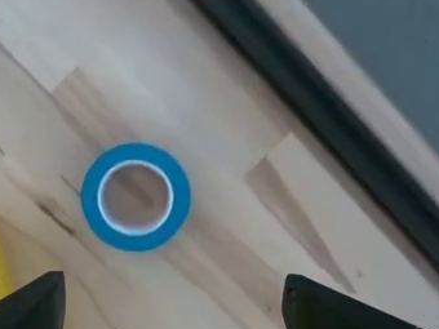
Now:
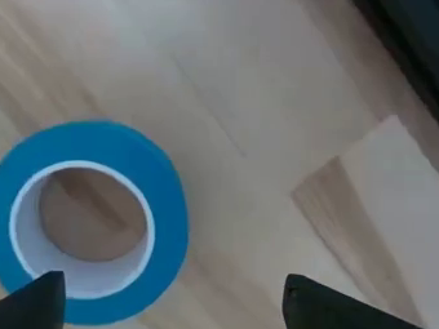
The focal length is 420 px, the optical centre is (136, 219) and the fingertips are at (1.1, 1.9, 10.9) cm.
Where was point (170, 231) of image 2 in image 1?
[180, 196]
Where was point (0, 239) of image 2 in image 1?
[93, 206]
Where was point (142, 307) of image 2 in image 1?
[162, 243]
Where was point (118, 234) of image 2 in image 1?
[149, 207]
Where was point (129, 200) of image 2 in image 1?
[158, 182]
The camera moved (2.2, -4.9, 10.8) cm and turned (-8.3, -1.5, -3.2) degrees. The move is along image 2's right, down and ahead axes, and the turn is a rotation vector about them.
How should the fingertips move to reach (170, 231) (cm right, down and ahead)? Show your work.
In image 1: (180, 196)
Lens distortion: small
Corrected for the turn = (180, 196) rotated by (8.3, 1.5, 3.2) degrees = (195, 137)
Disparity in y = 137 - 231 = -94 px
Pixels from centre = 137 - 219 = -82 px
Depth = (focal length * move down - pixels from centre * move ahead) / disparity = (420 * (-4.9) - (-82) * 10.8) / (-94) = (-2058 - (-885.6)) / (-94) = -1172.4 / (-94) = 12.5 cm
Right of the camera = (x - centre x) * depth / focal length = (170 - 136) * 12.5 / 420 = 1.0 cm
Down from the camera = (y - centre y) * depth / focal length = (231 - 219) * 12.5 / 420 = 0.4 cm
From the fingertips = (right, down, depth) - fingertips = (1.0, 0.4, 12.5) - (1.1, 1.9, 10.9) = (-0.1, -1.5, 1.6) cm
Between the fingers? no
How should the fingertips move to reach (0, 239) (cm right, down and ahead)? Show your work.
In image 1: (93, 206)
Lens distortion: small
Corrected for the turn = (93, 206) rotated by (8.3, 1.5, 3.2) degrees = (106, 142)
Disparity in x = 106 - 0 = 106 px
Pixels from centre = 106 - 136 = -30 px
Depth = (focal length * move right - pixels from centre * move ahead) / disparity = (420 * 2.2 - (-30) * 10.8) / 106 = (924 - (-324)) / 106 = 1248 / 106 = 11.8 cm
Right of the camera = (x - centre x) * depth / focal length = (0 - 136) * 11.8 / 420 = -3.8 cm
Down from the camera = (y - centre y) * depth / focal length = (239 - 219) * 11.8 / 420 = 0.6 cm
From the fingertips = (right, down, depth) - fingertips = (-3.8, 0.6, 11.8) - (1.1, 1.9, 10.9) = (-4.9, -1.3, 0.9) cm
Between the fingers? maybe
